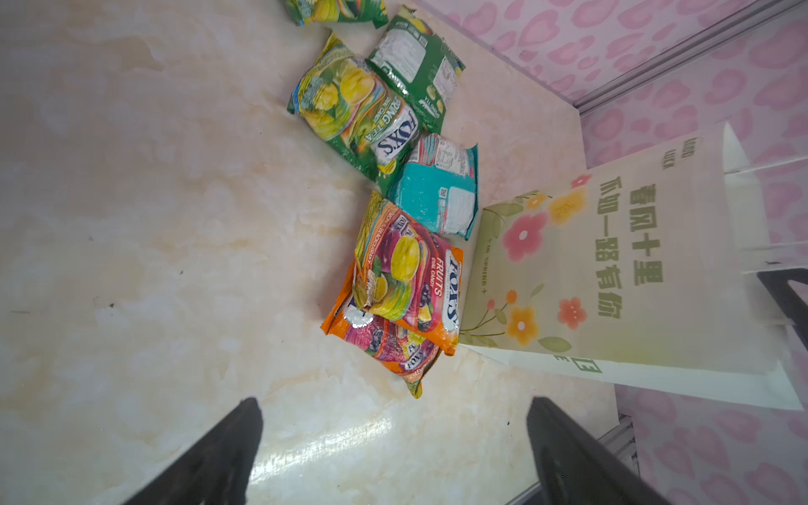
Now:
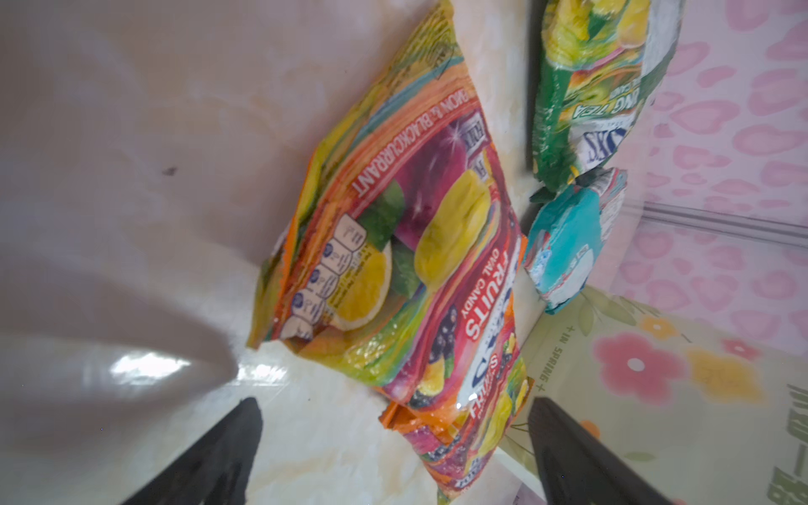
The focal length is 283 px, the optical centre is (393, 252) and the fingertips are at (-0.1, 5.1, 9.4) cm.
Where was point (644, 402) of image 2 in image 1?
[531, 255]
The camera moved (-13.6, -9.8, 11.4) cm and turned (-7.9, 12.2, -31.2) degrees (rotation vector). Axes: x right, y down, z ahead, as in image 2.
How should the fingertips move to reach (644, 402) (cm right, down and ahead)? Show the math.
Match in image 1: (531, 255)
Lens distortion: small
With the camera's turn undone = (531, 255) rotated by (7.9, -12.2, 31.2) degrees = (455, 269)
Disparity in x = 455 − 644 = -189 px
Pixels from centre = 455 − 393 = 62 px
Depth = (focal length × move right − pixels from centre × move ahead) ÷ disparity = (283 × (-13.6) − 62 × 11.4) ÷ (-189) = (-3848.8 − 706.8) ÷ (-189) = -4555.6 ÷ (-189) = 24.1 cm
Right of the camera ≈ 21.5 cm
Down from the camera ≈ 12.0 cm
Offset = (right, down, depth) − fingertips = (21.5, 12.0, 24.1) − (-0.1, 5.1, 9.4) = (21.6, 6.9, 14.7) cm
Would closing now pinch that exact spot? no
